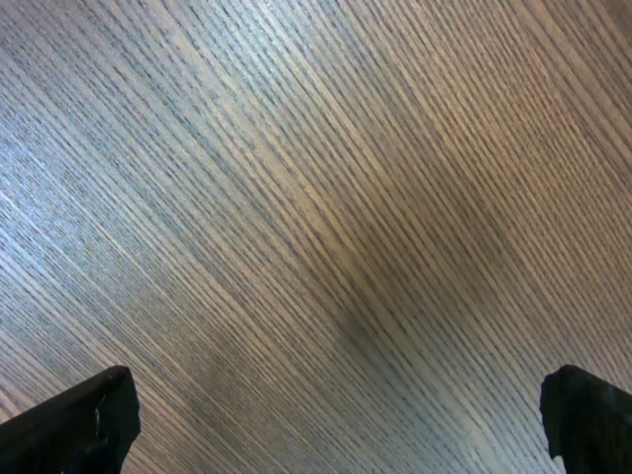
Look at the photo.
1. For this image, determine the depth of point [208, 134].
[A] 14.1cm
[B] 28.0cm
[A] 14.1cm
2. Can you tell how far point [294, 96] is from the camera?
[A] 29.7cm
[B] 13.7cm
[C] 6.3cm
[B] 13.7cm
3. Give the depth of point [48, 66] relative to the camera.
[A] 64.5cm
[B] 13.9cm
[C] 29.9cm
[B] 13.9cm
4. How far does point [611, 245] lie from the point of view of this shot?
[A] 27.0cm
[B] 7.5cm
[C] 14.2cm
[C] 14.2cm
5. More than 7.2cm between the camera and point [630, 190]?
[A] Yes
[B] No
[A] Yes
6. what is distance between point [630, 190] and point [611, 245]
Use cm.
2.0cm
